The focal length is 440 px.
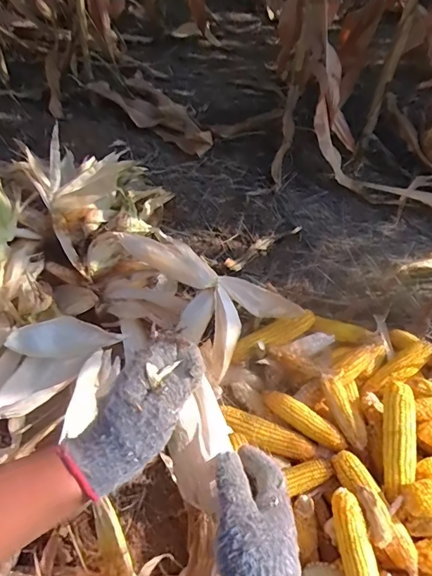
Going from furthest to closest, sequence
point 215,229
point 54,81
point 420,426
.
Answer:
1. point 54,81
2. point 215,229
3. point 420,426

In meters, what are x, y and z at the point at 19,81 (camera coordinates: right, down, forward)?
(-0.597, -0.629, 1.327)

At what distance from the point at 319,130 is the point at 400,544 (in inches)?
40.92

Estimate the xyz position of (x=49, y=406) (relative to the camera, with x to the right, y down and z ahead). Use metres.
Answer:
(-0.318, 0.227, 0.846)

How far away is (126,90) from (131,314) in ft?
3.141

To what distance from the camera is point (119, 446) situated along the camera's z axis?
14.22 inches

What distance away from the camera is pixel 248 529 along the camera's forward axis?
348 millimetres

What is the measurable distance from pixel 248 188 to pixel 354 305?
0.480 m

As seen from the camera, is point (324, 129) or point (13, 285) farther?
point (324, 129)

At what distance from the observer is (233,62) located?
1.643m

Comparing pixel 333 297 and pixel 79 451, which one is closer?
pixel 79 451

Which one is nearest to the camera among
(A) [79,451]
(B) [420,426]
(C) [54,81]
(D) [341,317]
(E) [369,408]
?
(A) [79,451]

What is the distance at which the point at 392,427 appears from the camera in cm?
78.3

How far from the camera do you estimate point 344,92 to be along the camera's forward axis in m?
1.350

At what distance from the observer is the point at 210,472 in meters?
0.423

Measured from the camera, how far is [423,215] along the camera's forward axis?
1.270 m

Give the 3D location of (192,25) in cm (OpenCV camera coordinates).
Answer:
(-9.0, -100.8, 166.0)

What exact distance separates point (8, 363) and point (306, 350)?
593 millimetres

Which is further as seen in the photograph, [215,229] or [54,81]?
[54,81]

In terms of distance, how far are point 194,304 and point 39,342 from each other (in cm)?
30.9

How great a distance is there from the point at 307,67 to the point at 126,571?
1.334m

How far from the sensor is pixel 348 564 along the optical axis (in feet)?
2.252

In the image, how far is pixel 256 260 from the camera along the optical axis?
3.786 feet
